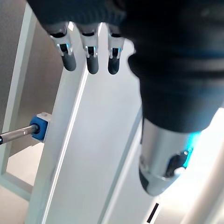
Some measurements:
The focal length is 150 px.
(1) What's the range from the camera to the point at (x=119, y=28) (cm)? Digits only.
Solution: 6.7
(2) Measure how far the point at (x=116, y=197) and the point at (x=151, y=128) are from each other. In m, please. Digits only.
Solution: 0.232
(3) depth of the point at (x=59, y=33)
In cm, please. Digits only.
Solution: 11.4
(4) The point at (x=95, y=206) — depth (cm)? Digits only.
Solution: 26.5
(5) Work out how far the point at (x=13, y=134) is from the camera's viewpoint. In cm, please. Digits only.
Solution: 28.3
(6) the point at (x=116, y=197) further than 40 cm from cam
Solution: No
